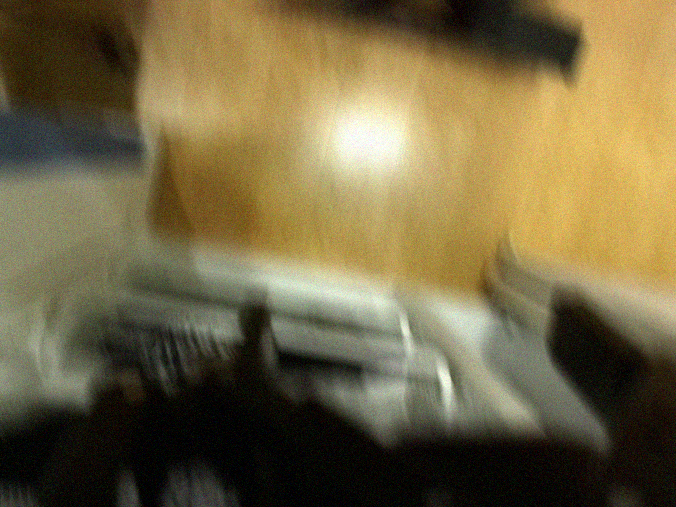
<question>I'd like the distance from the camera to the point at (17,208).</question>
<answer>It's about 46.6 centimeters away.</answer>
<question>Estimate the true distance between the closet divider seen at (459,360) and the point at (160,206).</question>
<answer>Roughly 60.6 centimeters in a straight line.</answer>
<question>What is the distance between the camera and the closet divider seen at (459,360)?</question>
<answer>That's 60.6 centimeters.</answer>
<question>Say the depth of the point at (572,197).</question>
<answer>100.1 centimeters or so.</answer>
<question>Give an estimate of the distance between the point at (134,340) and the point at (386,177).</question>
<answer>roughly 55.8 centimeters</answer>
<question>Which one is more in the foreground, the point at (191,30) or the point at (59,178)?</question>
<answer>The point at (59,178) is closer.</answer>
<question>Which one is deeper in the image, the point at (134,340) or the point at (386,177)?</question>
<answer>The point at (386,177) is more distant.</answer>
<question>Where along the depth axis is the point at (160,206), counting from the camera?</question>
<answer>93.2 centimeters or so.</answer>
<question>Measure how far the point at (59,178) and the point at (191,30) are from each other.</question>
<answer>They're about 46.0 centimeters apart.</answer>
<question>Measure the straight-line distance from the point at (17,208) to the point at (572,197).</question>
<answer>Estimated: 91.6 centimeters.</answer>
